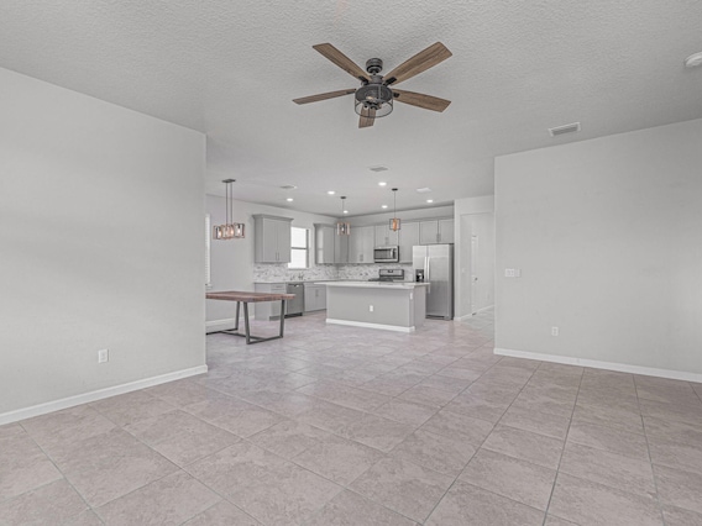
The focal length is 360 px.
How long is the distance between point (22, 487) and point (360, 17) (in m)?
3.30

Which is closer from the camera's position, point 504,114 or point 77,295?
point 77,295

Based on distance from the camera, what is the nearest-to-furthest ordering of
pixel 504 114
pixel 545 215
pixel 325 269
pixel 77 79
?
pixel 77 79 → pixel 504 114 → pixel 545 215 → pixel 325 269

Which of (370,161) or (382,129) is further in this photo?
(370,161)

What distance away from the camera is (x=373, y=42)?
244cm

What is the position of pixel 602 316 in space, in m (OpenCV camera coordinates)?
(2.94, 0.63, 4.42)

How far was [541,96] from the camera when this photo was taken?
3.32 meters

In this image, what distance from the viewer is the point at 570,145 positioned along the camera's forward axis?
180 inches

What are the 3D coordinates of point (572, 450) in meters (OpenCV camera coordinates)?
(1.46, 1.23, 2.48)

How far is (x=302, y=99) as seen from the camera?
253cm

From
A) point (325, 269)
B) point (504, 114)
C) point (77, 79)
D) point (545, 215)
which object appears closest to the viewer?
point (77, 79)

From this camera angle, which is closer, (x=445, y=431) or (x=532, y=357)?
(x=445, y=431)

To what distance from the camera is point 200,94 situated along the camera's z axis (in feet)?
10.3

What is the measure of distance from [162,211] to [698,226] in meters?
5.60

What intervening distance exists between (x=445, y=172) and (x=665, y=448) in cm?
436

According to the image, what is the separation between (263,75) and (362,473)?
9.53 feet

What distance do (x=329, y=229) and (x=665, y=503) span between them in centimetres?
892

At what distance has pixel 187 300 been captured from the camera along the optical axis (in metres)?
3.89

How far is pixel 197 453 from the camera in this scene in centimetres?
231

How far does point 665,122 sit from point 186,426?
17.9 ft

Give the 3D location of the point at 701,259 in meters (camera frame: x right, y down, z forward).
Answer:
(3.65, -0.03, 3.99)

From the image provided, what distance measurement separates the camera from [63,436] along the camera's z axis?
2.49 meters

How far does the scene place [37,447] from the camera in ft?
7.63
